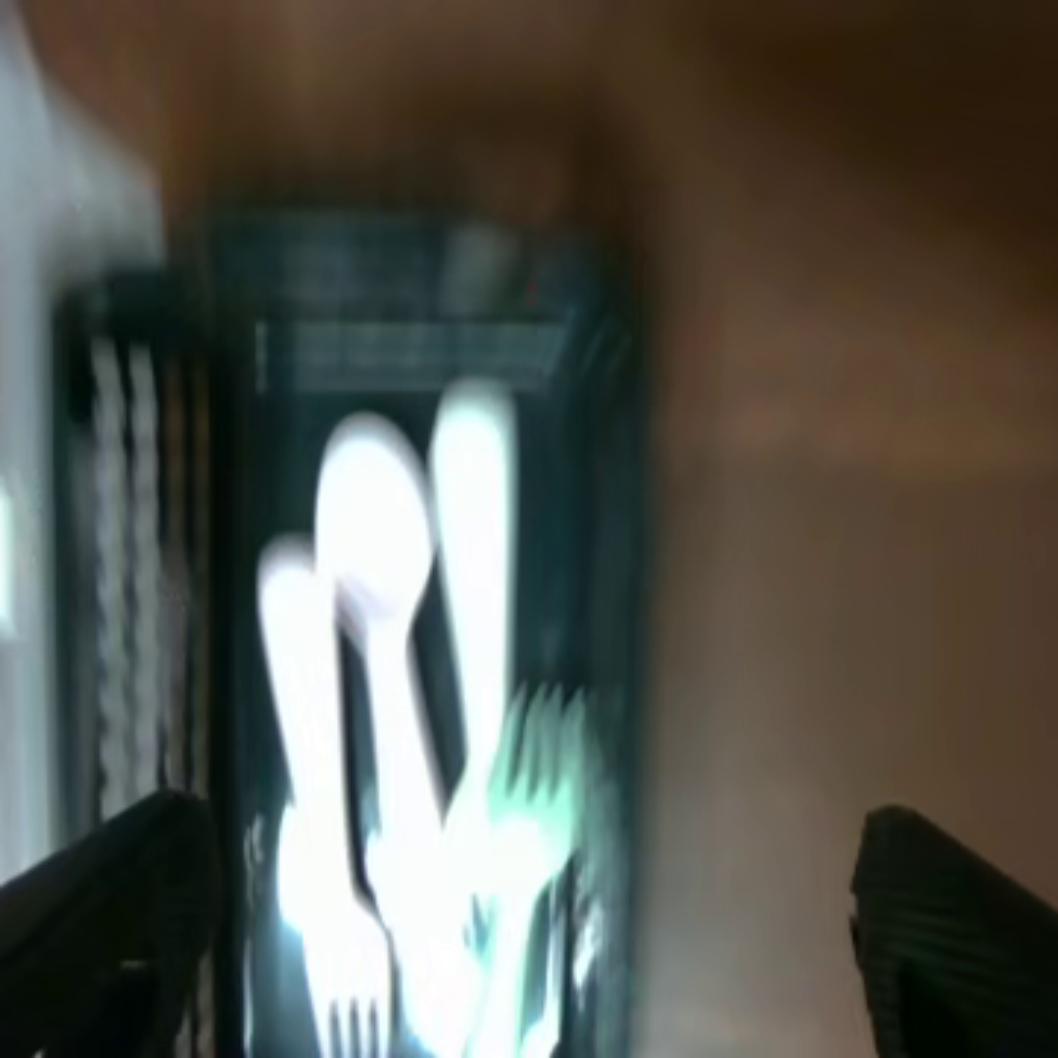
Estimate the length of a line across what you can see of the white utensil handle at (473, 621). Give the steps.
Physical size ≈ 10.9 cm
Endpoints: (473, 380), (473, 759)
Apparent size = 759 − 380 = 379 px
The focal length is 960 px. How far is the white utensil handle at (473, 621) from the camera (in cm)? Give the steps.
Depth = focal length × physical size / apparent size = 960 × 10.9 / 379 = 27.6 cm
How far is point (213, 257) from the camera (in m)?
0.276
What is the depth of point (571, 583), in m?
0.278
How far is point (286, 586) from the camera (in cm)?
27.5
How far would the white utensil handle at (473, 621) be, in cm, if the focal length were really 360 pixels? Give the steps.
Depth = focal length × physical size / apparent size = 360 × 10.9 / 379 = 10.4 cm
